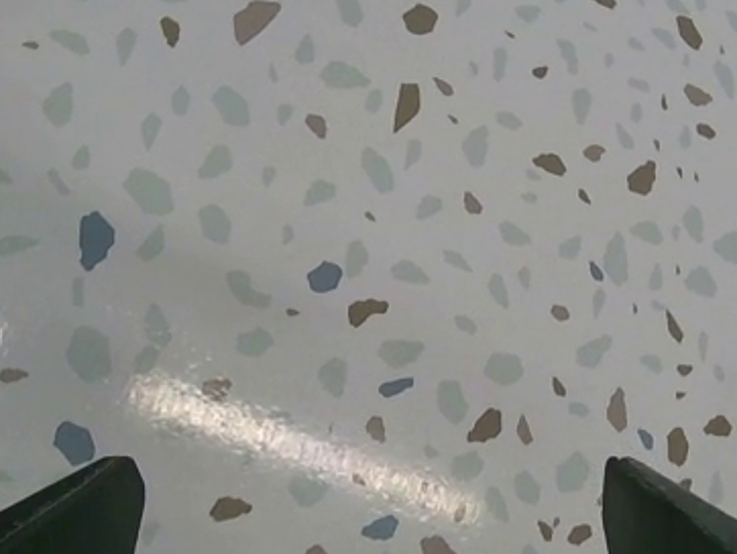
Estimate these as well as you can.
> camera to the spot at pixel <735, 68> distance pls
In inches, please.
18.0 in.
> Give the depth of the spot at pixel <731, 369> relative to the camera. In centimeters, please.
40.6 cm.
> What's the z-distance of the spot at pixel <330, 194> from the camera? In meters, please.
0.338 m.
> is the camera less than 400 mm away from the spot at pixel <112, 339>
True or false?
True.
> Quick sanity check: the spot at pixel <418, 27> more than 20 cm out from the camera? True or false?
True.
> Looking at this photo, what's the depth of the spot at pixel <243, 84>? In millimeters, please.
333 mm.
